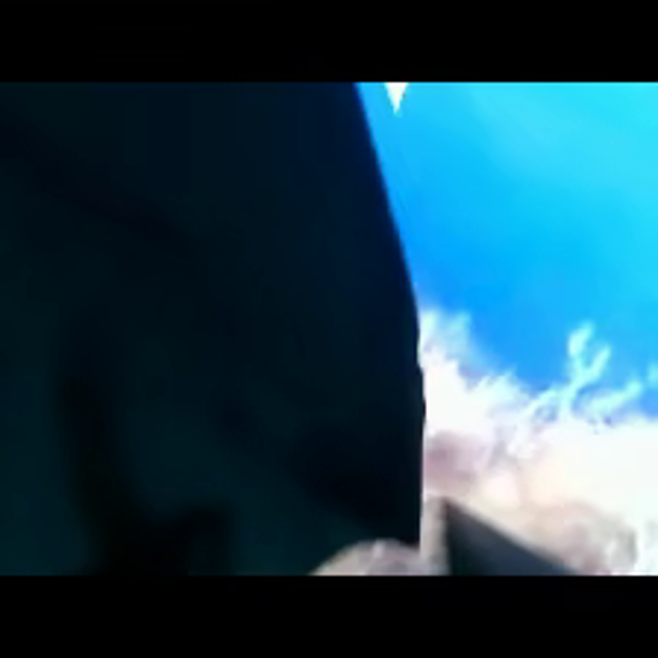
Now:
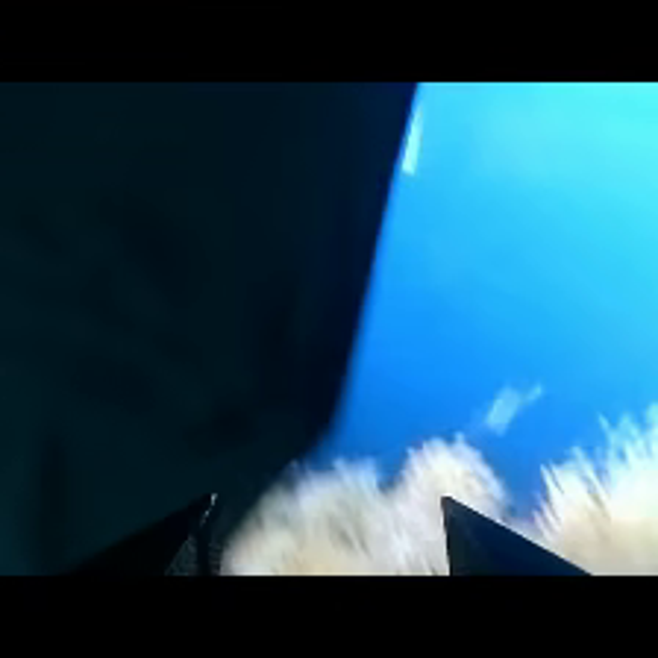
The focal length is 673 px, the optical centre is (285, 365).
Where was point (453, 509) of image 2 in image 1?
on the gripper
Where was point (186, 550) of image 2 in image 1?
on the gripper
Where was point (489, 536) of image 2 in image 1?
on the gripper
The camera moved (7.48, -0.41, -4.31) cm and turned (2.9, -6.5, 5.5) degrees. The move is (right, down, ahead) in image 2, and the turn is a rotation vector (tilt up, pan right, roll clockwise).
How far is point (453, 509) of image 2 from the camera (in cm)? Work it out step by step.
In image 1: it moves with the camera, so can't triangulate
Depth ≈ 15.4 cm
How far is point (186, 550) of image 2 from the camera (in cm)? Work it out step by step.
In image 1: it moves with the camera, so can't triangulate
Depth ≈ 13.5 cm
